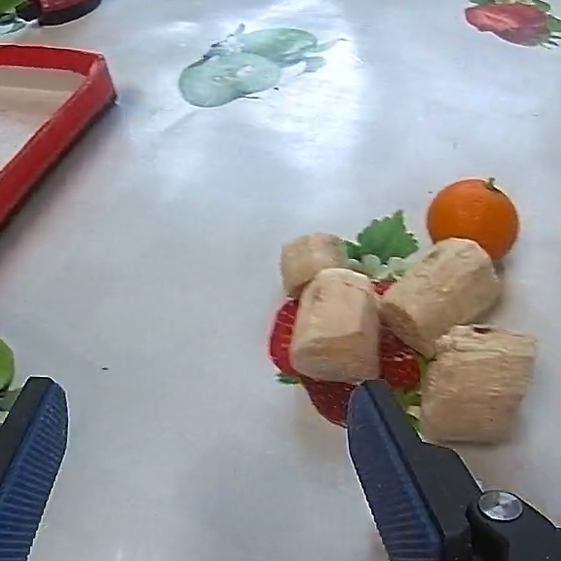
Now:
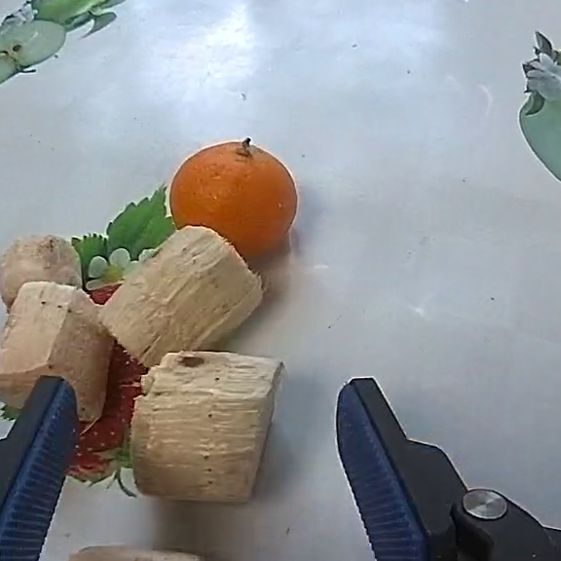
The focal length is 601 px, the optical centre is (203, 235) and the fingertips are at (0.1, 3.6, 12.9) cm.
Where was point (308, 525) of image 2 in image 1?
[535, 465]
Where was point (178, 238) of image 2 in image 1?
[449, 245]
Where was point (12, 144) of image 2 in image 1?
[248, 158]
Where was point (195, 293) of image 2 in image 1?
[464, 286]
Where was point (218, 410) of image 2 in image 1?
[506, 363]
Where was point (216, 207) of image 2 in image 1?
[476, 226]
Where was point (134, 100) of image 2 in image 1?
[362, 136]
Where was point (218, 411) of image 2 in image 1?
[506, 363]
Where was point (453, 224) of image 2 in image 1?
out of view
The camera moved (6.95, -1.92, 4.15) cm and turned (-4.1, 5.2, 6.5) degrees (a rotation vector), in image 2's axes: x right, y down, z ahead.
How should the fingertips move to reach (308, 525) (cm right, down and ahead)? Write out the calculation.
Same point in image 1: (535, 465)
Lens distortion: too large to triangulate
Depth by eye ≈ 12.6 cm
Right of the camera ≈ 2.4 cm
Down from the camera ≈ 6.7 cm
From the fingertips = (right, down, depth) - fingertips = (2.4, 6.7, 12.6) - (0.1, 3.6, 12.9) = (2.3, 3.1, -0.3) cm
Would the fingertips close on that exact spot? no
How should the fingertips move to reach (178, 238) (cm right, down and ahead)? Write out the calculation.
Same point in image 1: (449, 245)
Lens distortion: too large to triangulate
Depth by eye ≈ 15.1 cm
Right of the camera = (x - centre x) * depth / focal length = (178 - 203) * 15.1 / 601 = -0.6 cm
Down from the camera = (y - centre y) * depth / focal length = (238 - 235) * 15.1 / 601 = 0.1 cm
From the fingertips = (right, down, depth) - fingertips = (-0.6, 0.1, 15.1) - (0.1, 3.6, 12.9) = (-0.7, -3.5, 2.2) cm
Would the fingertips close on that exact spot? no
